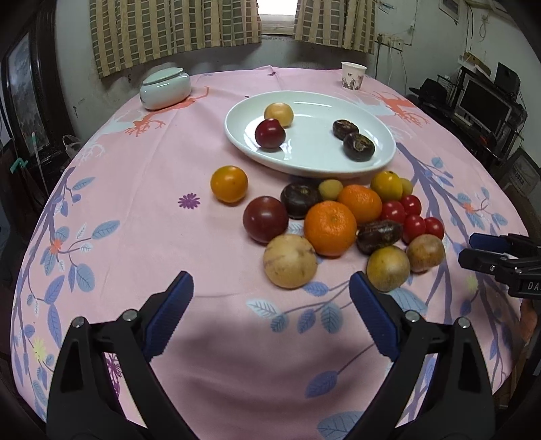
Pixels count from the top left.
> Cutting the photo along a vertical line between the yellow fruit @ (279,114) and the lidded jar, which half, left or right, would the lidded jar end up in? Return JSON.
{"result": "left"}
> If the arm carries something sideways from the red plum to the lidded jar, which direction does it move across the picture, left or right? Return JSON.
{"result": "left"}
